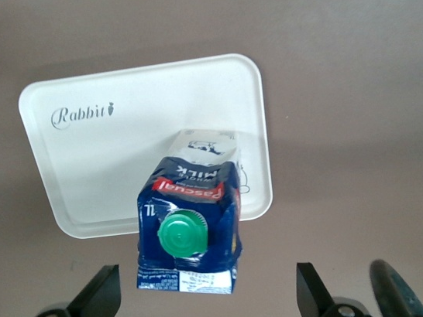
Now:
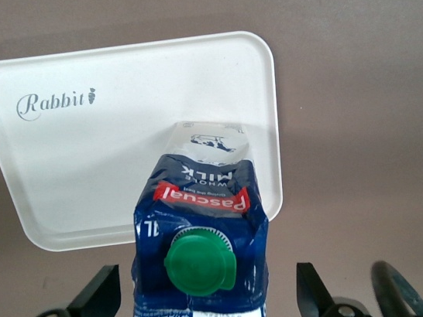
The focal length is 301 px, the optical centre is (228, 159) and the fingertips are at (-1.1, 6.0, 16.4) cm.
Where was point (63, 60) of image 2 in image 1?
[88, 80]
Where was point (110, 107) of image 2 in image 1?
[125, 118]
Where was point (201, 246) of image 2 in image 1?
[183, 223]
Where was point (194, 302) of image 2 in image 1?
[179, 264]
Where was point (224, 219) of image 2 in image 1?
[201, 204]
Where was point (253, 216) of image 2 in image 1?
[223, 202]
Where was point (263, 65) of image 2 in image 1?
[252, 81]
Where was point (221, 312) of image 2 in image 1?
[200, 272]
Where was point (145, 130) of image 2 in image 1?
[154, 136]
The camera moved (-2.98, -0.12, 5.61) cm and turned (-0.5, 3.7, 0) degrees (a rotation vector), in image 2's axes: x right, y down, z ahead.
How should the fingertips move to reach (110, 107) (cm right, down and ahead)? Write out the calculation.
Same point in image 1: (125, 118)
Lens distortion: small
Corrected for the turn = (125, 118) rotated by (0.5, -3.7, 0) degrees = (103, 114)
Parallax in x = 103 - 110 = -7 px, too small to triangulate
Depth by eye ≈ 31.8 cm
Right of the camera = (x - centre x) · depth / focal length = (110 - 228) · 31.8 / 301 = -12.5 cm
Down from the camera = (y - centre y) · depth / focal length = (107 - 159) · 31.8 / 301 = -5.5 cm
From the fingertips = (right, down, depth) - fingertips = (-12.5, -5.5, 31.8) - (-1.1, 6.0, 16.4) = (-11.4, -11.5, 15.4) cm
Between the fingers? no
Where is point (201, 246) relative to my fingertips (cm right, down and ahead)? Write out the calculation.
Same point in image 1: (183, 223)
Lens distortion: small
Corrected for the turn = (183, 223) rotated by (0.5, -3.7, 0) degrees = (163, 221)
Parallax in x = 163 - 201 = -38 px
Pixels from centre = 163 - 228 = -65 px
Depth = (focal length · move right - pixels from centre · move ahead) / parallax = (301 · (-2.98) - (-65) · 5.61) / (-38) = (-896.98 - (-364.65)) / (-38) = -532.33 / (-38) = 14.0 cm
Right of the camera = (x - centre x) · depth / focal length = (201 - 228) · 14.0 / 301 = -1.3 cm
Down from the camera = (y - centre y) · depth / focal length = (246 - 159) · 14.0 / 301 = 4.0 cm
From the fingertips = (right, down, depth) - fingertips = (-1.3, 4.0, 14.0) - (-1.1, 6.0, 16.4) = (-0.2, -2.0, -2.4) cm
Between the fingers? no
